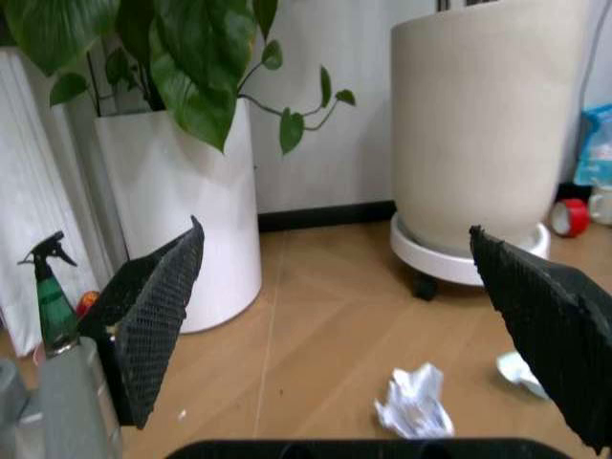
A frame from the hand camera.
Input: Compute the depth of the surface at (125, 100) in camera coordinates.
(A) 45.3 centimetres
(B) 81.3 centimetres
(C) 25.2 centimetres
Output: B
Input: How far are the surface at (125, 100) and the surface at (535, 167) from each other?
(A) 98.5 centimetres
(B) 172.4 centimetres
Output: A
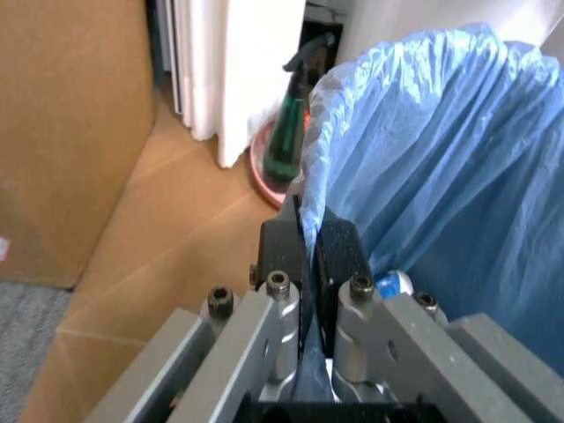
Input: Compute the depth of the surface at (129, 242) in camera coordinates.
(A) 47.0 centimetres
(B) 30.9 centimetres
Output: A
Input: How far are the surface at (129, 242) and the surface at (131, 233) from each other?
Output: 1.3 centimetres
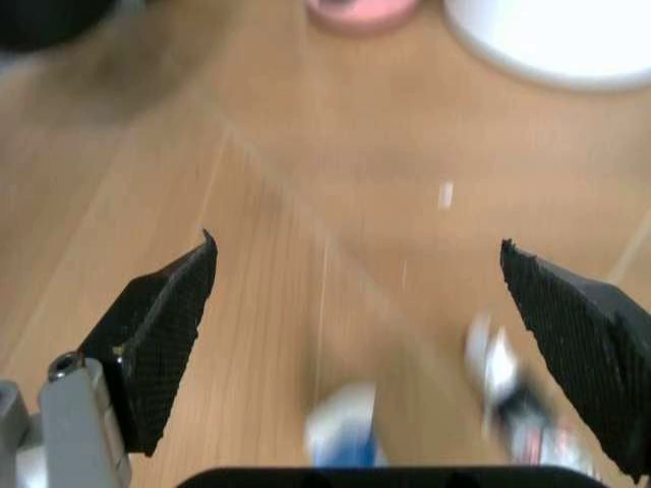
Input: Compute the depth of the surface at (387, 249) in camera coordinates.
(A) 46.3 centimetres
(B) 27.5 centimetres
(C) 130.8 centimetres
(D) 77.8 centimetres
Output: B
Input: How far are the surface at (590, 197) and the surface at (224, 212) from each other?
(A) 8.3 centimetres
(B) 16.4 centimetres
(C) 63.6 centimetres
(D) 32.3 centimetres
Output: D
